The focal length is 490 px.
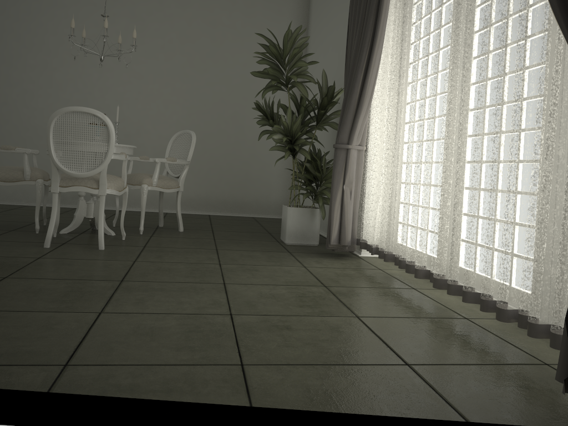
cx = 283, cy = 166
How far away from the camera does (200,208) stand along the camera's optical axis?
6.98m

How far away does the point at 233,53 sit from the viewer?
7063 mm

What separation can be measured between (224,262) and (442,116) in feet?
5.95

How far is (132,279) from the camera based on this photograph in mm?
2843

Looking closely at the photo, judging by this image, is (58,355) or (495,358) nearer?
(58,355)

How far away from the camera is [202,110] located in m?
6.99

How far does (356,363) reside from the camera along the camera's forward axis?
1806 mm

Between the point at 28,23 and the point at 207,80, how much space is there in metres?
2.49

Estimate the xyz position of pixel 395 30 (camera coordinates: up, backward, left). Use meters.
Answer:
(1.03, -3.69, -0.84)

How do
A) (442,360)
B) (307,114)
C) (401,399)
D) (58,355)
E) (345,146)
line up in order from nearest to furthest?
1. (401,399)
2. (58,355)
3. (442,360)
4. (345,146)
5. (307,114)

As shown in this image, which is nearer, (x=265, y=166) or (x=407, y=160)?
(x=407, y=160)

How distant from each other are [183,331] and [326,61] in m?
4.52

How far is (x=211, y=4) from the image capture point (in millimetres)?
7007

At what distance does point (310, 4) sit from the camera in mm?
7130

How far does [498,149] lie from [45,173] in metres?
3.89

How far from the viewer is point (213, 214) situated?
7.01m

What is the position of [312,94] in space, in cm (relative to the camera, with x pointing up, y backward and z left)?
(98, -665, -38)

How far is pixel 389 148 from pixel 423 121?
1.75 ft

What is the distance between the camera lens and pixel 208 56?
7000 mm

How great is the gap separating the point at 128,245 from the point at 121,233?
0.66 meters

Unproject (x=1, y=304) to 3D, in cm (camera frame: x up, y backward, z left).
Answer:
(-62, -222, 128)

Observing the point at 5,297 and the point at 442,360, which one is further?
the point at 5,297

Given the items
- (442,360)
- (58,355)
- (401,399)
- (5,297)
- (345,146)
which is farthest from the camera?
(345,146)
